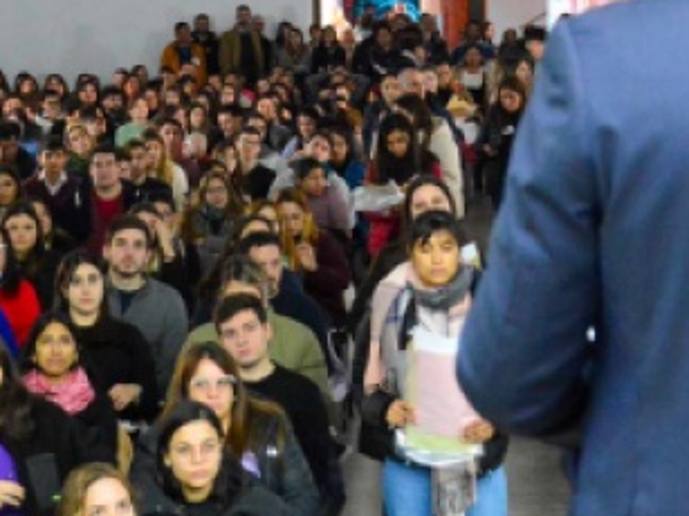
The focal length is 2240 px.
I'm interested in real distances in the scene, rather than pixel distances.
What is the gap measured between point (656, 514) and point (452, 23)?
23.2 metres

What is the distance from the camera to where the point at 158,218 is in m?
9.51

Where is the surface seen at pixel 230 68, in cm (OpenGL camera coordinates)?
(-117, 194, -2297)

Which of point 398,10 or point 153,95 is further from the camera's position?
point 398,10

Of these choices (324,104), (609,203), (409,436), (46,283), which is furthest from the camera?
(324,104)

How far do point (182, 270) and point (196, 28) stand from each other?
45.8 feet

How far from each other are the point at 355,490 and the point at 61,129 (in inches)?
238

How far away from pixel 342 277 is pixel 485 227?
6.00 m

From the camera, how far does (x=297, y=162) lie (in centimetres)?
1141

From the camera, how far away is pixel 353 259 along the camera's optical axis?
11527 millimetres

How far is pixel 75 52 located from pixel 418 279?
60.7 feet

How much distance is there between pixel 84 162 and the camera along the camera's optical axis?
41.0 ft

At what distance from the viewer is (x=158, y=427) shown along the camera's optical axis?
590 cm

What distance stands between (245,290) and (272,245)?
1277 mm

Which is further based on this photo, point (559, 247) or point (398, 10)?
point (398, 10)

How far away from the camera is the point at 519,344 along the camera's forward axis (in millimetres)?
1467

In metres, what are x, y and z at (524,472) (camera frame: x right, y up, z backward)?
(0.75, -0.89, -9.35)

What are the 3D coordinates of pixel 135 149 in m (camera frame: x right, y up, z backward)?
(-1.09, 0.57, -11.78)

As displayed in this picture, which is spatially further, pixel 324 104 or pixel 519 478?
pixel 324 104

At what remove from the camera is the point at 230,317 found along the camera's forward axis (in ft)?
22.7

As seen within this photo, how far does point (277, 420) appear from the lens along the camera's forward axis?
627 centimetres

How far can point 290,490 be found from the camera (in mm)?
6163

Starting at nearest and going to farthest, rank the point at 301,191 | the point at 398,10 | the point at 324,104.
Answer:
the point at 301,191 → the point at 324,104 → the point at 398,10
